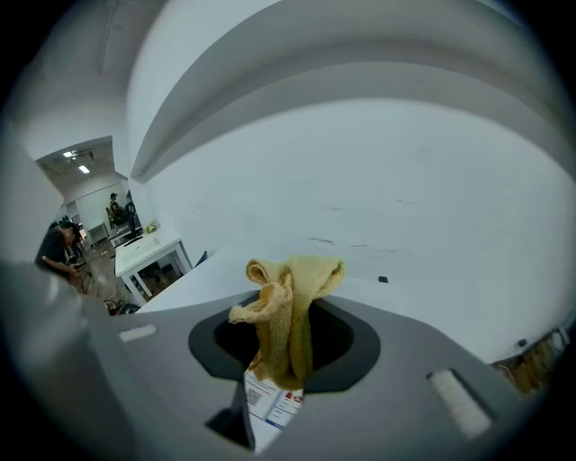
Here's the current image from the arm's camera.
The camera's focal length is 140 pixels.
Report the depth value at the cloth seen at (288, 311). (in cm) About 7.8 cm from the camera.
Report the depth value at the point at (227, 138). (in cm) About 38.7 cm from the camera.
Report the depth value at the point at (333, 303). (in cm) About 8.0 cm from the camera.
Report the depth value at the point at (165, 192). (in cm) About 85.7 cm from the camera.
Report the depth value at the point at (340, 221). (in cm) About 32.8 cm from the camera.
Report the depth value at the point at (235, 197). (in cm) About 47.1 cm from the camera.
